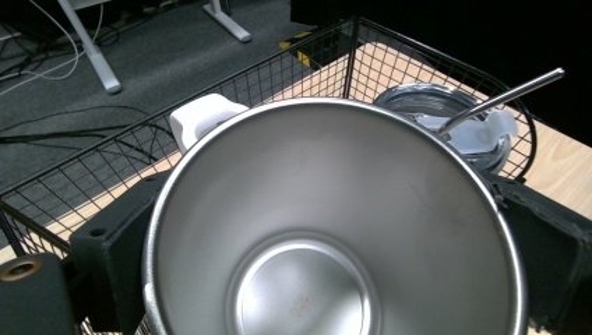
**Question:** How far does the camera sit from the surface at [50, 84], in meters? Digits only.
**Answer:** 1.47

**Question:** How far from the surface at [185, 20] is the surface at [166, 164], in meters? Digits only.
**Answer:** 1.80

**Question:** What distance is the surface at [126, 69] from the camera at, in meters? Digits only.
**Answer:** 1.55

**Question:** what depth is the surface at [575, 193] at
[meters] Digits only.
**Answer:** 0.36

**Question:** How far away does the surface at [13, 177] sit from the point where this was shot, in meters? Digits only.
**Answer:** 1.13

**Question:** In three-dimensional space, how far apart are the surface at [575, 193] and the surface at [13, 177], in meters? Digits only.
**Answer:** 1.60

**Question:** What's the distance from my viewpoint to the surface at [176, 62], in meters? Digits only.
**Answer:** 1.59

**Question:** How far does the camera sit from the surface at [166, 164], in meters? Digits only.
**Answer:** 0.39

